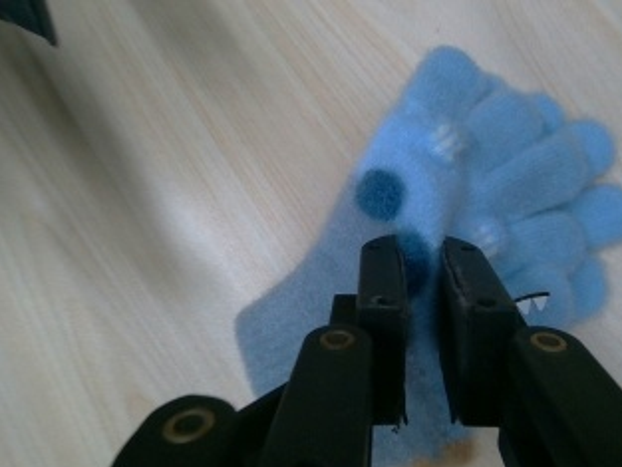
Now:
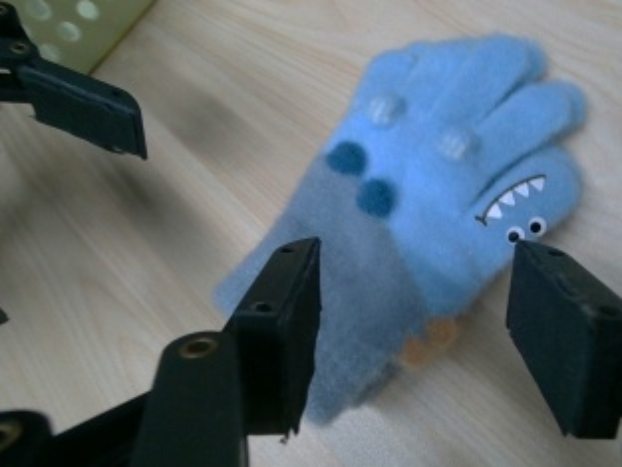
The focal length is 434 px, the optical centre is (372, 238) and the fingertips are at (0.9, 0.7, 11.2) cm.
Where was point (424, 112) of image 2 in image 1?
[480, 177]
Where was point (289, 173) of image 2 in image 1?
[307, 173]
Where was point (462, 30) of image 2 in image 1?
[541, 80]
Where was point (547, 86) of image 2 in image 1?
[603, 191]
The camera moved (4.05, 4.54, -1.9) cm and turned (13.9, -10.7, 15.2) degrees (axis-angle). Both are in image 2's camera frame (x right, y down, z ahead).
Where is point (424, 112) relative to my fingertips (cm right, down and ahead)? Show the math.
In image 1: (480, 177)
Lens distortion: small
Without the rotation = (480, 177) rotated by (-13.9, 10.7, -15.2) degrees = (562, 243)
Parallax in x = 562 - 424 = 138 px
Pixels from centre = 562 - 372 = 190 px
Depth = (focal length × move right - pixels from centre × move ahead) / parallax = (434 × 4.05 - 190 × (-1.9)) / 138 = (1757.7 - (-361)) / 138 = 2118.7 / 138 = 15.4 cm
Right of the camera = (x - centre x) × depth / focal length = (424 - 372) × 15.4 / 434 = 1.8 cm
Down from the camera = (y - centre y) × depth / focal length = (112 - 238) × 15.4 / 434 = -4.5 cm
From the fingertips = (right, down, depth) - fingertips = (1.8, -4.5, 15.4) - (0.9, 0.7, 11.2) = (0.9, -5.2, 4.2) cm
Would closing now pinch that exact spot? no
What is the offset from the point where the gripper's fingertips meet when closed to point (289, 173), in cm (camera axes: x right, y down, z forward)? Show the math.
In image 1: (307, 173)
Lens distortion: small
Without the rotation = (307, 173) rotated by (-13.9, 10.7, -15.2) degrees = (387, 286)
Parallax in y = 286 - 173 = 113 px
Pixels from centre = 286 - 238 = 48 px
Depth = (focal length × move down - pixels from centre × move ahead) / parallax = (434 × 4.54 - 48 × (-1.9)) / 113 = (1970.36 - (-91.2)) / 113 = 2061.56 / 113 = 18.2 cm
Right of the camera = (x - centre x) × depth / focal length = (289 - 372) × 18.2 / 434 = -3.5 cm
Down from the camera = (y - centre y) × depth / focal length = (173 - 238) × 18.2 / 434 = -2.7 cm
From the fingertips = (right, down, depth) - fingertips = (-3.5, -2.7, 18.2) - (0.9, 0.7, 11.2) = (-4.4, -3.4, 7.0) cm
Would closing now pinch that exact spot? no
